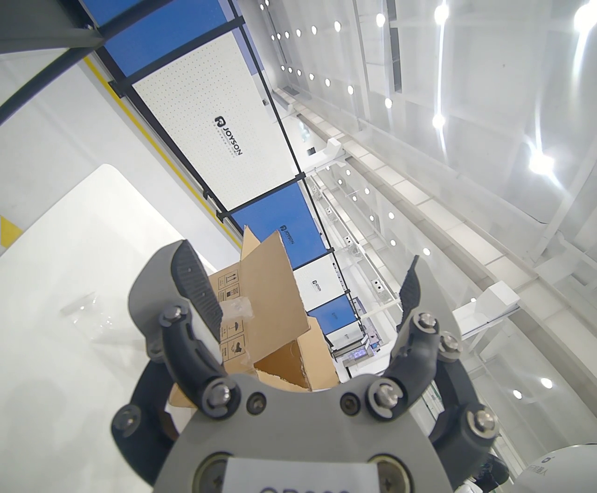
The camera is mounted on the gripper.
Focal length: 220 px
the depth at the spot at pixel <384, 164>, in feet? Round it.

I'd estimate 23 feet.

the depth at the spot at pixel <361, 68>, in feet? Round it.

I'd estimate 19 feet.

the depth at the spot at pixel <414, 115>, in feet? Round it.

I'd estimate 18 feet.

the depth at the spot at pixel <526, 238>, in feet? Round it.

I'd estimate 14 feet.

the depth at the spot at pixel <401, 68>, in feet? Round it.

I'd estimate 16 feet.

